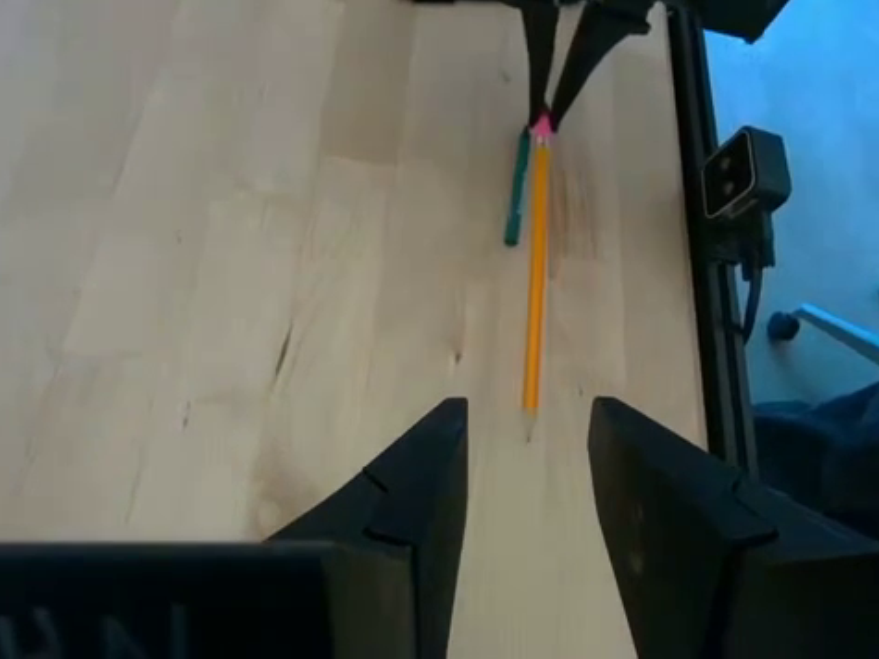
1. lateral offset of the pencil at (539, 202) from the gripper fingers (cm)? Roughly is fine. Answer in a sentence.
Measured sideways from the fingers, the position of the pencil at (539, 202) is 3 centimetres to the right.
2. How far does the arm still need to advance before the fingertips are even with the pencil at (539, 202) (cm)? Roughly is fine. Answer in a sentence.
The forward offset of the pencil at (539, 202) from the gripper's fingertips along the approach axis is 27 centimetres.
